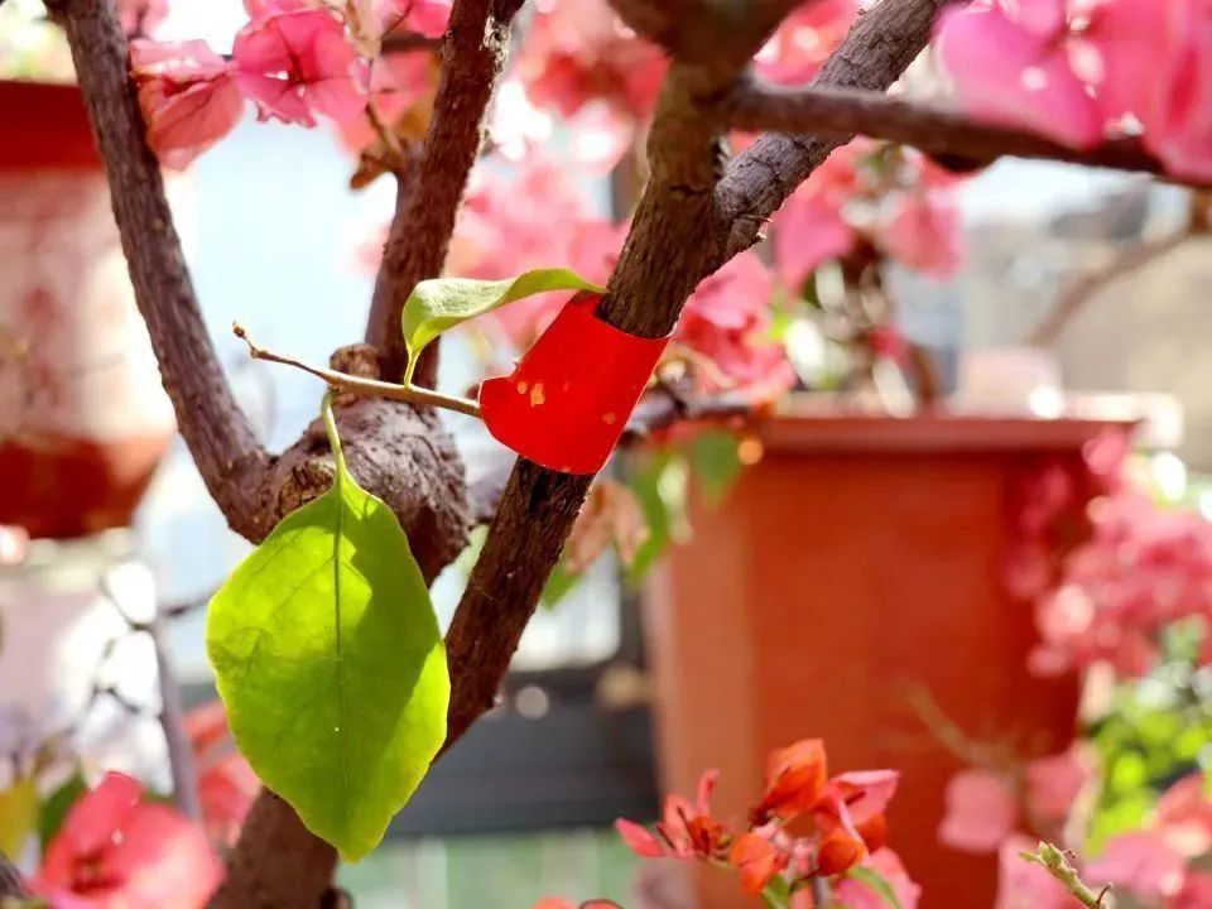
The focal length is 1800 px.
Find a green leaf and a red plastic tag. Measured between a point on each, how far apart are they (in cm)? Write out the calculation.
Green leaf: at (335, 662), depth ~ 29.7 cm
Red plastic tag: at (571, 392), depth ~ 30.9 cm
Difference in the image plane ~ 5.9 cm
Depth difference = 30.9 - 29.7 = 1.2 cm
Straight-line distance = sqrt(difference in the image plane**2 + depth difference**2) = sqrt(5.9**2 + 1.2**2) = 6.0 cm
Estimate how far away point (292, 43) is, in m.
0.35
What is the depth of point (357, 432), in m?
0.34
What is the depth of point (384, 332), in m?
0.35
